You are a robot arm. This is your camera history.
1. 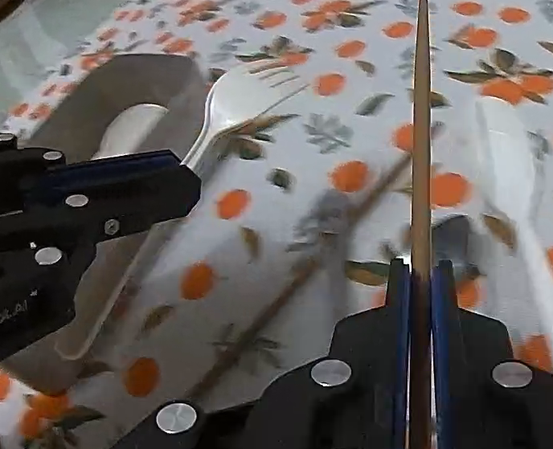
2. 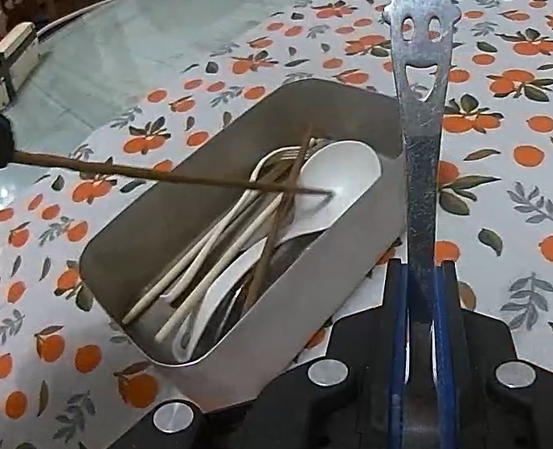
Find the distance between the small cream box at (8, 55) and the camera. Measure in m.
0.653 metres.
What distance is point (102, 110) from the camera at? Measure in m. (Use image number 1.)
0.352 metres.
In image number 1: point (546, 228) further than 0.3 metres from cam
No.
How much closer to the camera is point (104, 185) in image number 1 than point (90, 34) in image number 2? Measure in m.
0.626 metres.
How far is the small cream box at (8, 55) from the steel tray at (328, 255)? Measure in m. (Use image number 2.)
0.662 metres.
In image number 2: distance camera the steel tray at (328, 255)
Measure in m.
0.241 metres.
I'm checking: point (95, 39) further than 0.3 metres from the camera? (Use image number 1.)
Yes.
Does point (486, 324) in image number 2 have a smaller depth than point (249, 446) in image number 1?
No.
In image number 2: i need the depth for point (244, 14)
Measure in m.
0.631 metres.
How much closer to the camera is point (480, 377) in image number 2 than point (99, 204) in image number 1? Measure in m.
0.062 metres.
